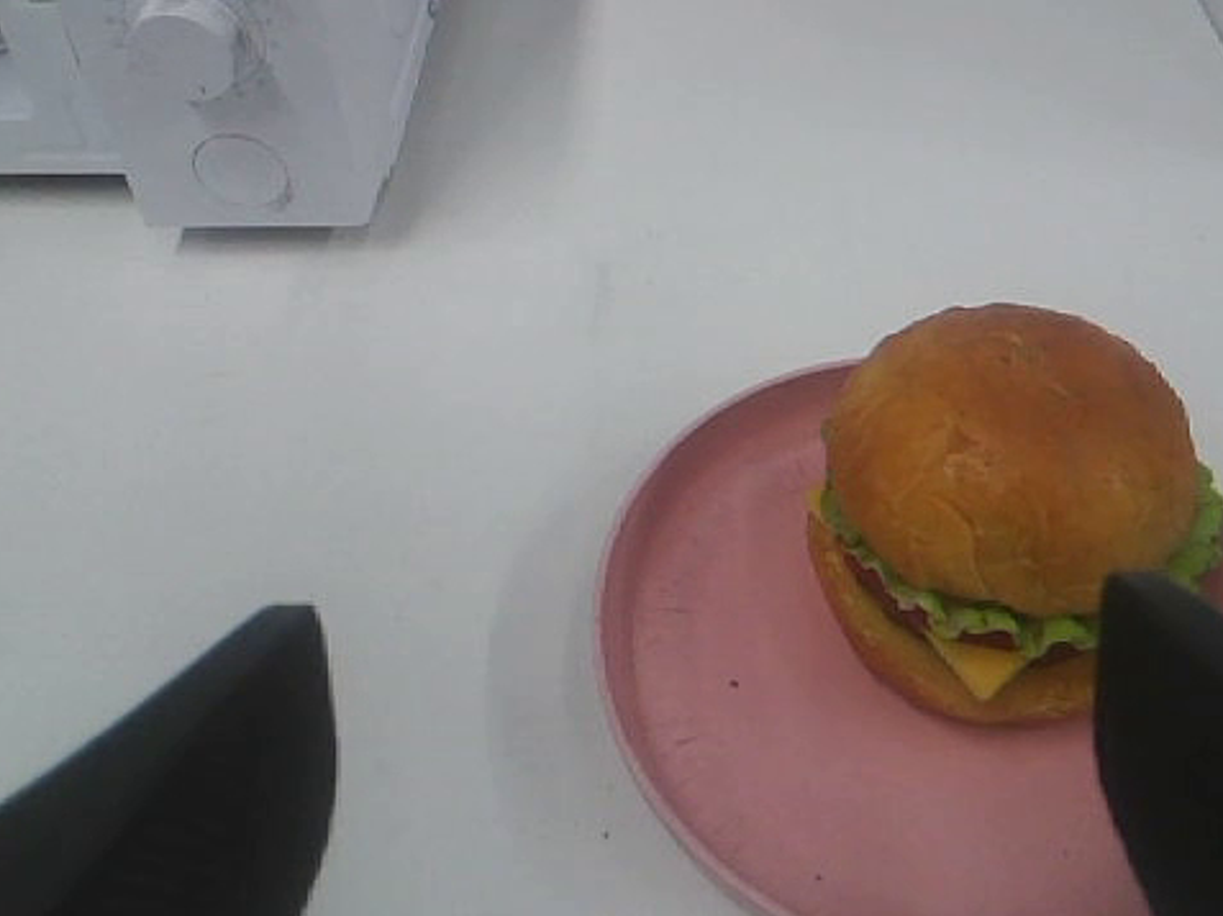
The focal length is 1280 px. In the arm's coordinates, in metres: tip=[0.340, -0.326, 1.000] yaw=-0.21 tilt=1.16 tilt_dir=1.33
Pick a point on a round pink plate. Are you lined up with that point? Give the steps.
Round pink plate: at (749, 724)
Going straight down, the gripper lands: below the image
Offset right in the image ~ 0.031 m
Offset up in the image ~ 0.137 m
Image right, in the arm's axes = (cos(yaw), sin(yaw)) = (cos(-0.21), sin(-0.21)) = (0.978, -0.208)
Image up, in the arm's axes = (-sin(yaw), cos(yaw)) = (0.208, 0.978)
Move = offset right * image right + offset up * image up = 0.031 * (0.978, -0.208) + 0.137 * (0.208, 0.978) = (0.059, 0.128) m
Goal = tip + move = (0.340, -0.326) + (0.059, 0.128) = (0.399, -0.198) m
Length of the move = sqrt(0.059**2 + 0.128**2) = 0.141 m
Lined up (within 0.02 m)? 0.141 >= 0.02, so no
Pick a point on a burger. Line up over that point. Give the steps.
Burger: at (1011, 511)
Going straight down, the gripper lands: below the image
Offset right in the image ~ 0.090 m
Offset up in the image ~ 0.150 m
Image right, in the arm's axes = (cos(yaw), sin(yaw)) = (cos(-0.21), sin(-0.21)) = (0.978, -0.208)
Image up, in the arm's axes = (-sin(yaw), cos(yaw)) = (0.208, 0.978)
Move = offset right * image right + offset up * image up = 0.090 * (0.978, -0.208) + 0.150 * (0.208, 0.978) = (0.119, 0.128) m
Goal = tip + move = (0.340, -0.326) + (0.119, 0.128) = (0.459, -0.198) m
Length of the move = sqrt(0.119**2 + 0.128**2) = 0.175 m
Lined up before moving (within 0.02 m)? 0.175 >= 0.02, so no
